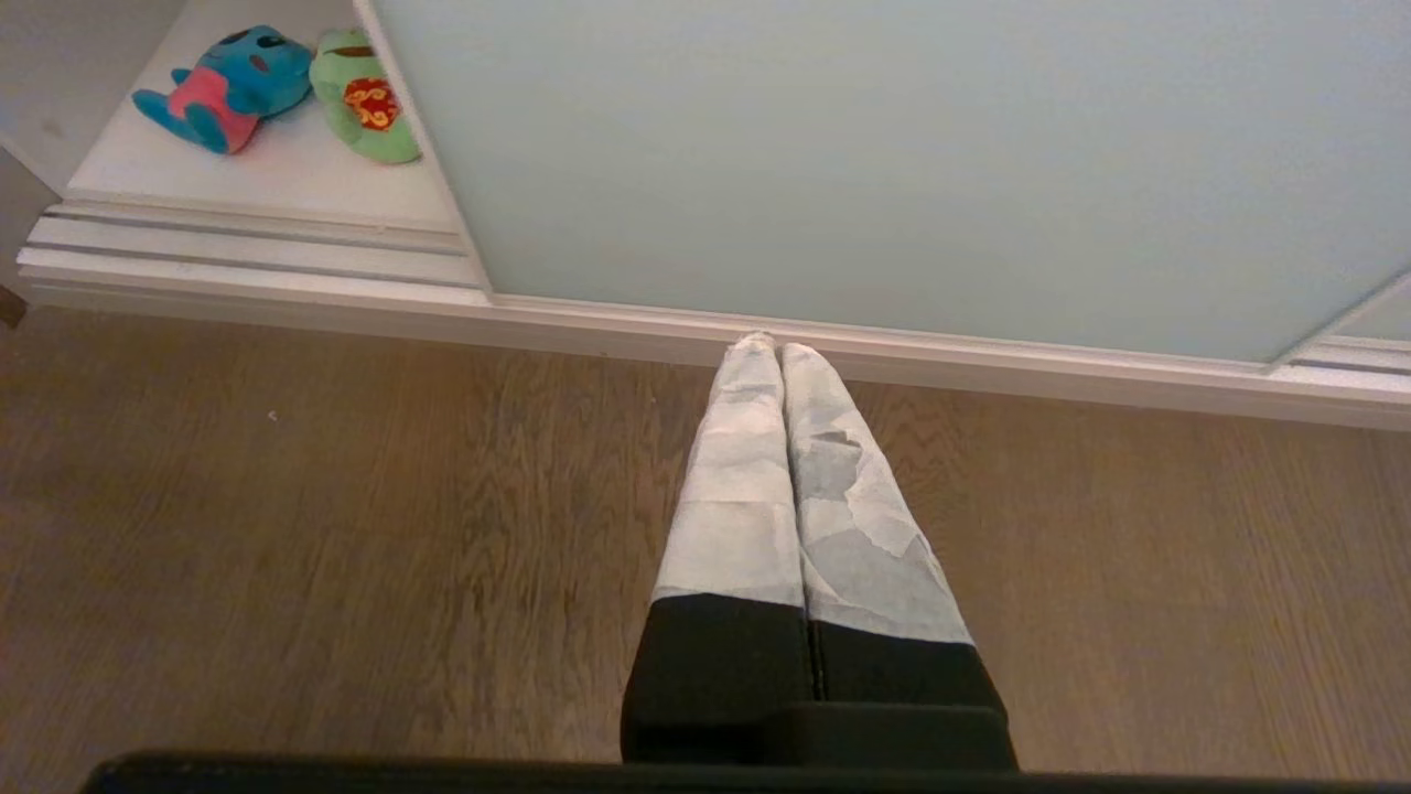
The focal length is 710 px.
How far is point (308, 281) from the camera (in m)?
0.732
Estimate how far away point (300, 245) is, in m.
0.750
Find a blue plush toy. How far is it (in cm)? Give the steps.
Pixel: (247, 81)
Edges: (170, 131), (306, 48)
Apparent size = √((306 − 170)² + (131 − 48)²) = 159 px
True size ≈ 16.9 cm
Depth = focal length × true size / apparent size = 710 × 16.9 / 159 = 75.5 cm
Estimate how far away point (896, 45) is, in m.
0.436
